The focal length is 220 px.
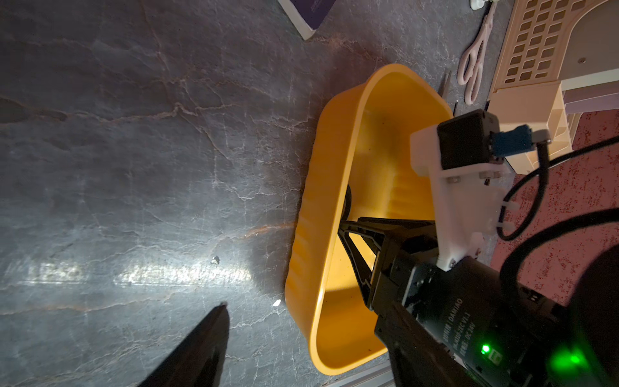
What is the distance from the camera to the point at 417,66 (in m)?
0.285

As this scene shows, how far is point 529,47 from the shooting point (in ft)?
1.291

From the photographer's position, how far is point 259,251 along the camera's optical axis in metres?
0.196

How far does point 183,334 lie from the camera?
0.556 ft

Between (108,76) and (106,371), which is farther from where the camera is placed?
(106,371)

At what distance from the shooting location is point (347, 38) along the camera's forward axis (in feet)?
0.702

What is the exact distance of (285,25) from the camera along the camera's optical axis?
0.578 ft

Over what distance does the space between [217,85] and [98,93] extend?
2.60 inches

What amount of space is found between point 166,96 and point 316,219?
0.428ft

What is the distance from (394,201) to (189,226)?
239 millimetres

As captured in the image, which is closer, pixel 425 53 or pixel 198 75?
pixel 198 75

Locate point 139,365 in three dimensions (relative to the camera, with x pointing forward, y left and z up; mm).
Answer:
(155, 121, -117)

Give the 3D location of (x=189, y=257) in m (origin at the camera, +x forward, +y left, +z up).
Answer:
(0.163, 0.089, -0.046)

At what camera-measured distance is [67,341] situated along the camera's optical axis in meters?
0.131

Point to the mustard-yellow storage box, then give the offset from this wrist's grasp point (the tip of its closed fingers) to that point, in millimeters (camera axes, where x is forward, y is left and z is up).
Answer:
(335, 168), offset (67, -21, 67)

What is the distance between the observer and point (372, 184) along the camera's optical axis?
26.8cm

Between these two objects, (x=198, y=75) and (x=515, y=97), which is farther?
(x=515, y=97)

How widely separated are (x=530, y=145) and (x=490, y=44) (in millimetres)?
418
